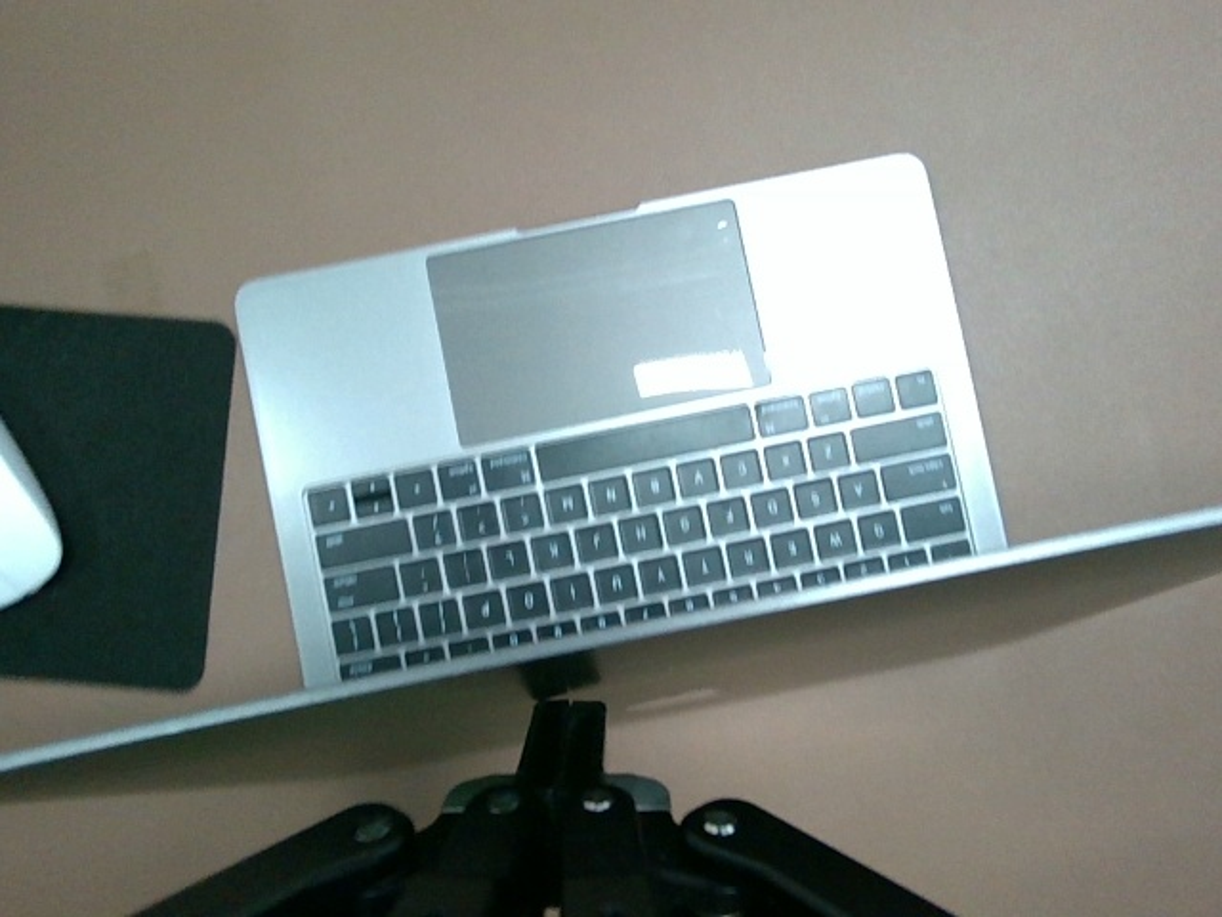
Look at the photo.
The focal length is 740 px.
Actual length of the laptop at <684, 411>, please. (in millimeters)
302 mm
